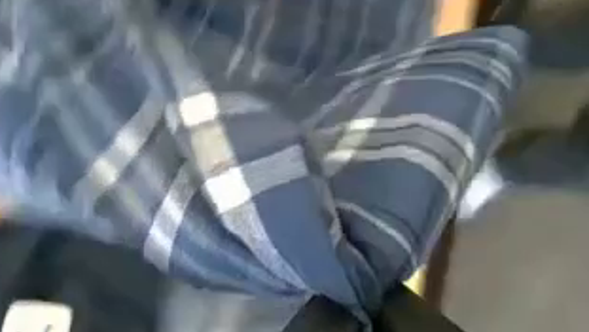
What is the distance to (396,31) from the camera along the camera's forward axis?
16.49 inches

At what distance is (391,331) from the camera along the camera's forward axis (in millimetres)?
81

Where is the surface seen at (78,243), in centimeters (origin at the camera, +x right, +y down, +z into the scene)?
(-13.0, 4.7, 36.9)

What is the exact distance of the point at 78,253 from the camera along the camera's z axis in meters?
0.37

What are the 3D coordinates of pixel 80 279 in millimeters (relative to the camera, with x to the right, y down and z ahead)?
(-129, 69, 368)

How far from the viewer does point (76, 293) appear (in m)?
0.37

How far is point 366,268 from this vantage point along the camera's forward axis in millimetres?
94

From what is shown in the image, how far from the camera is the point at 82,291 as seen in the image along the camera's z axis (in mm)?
368

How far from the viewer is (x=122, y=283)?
37.7 cm

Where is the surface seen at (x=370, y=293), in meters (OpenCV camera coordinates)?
(0.011, 0.019, 0.091)

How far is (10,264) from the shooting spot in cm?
35.5

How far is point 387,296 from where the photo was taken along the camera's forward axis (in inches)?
3.63
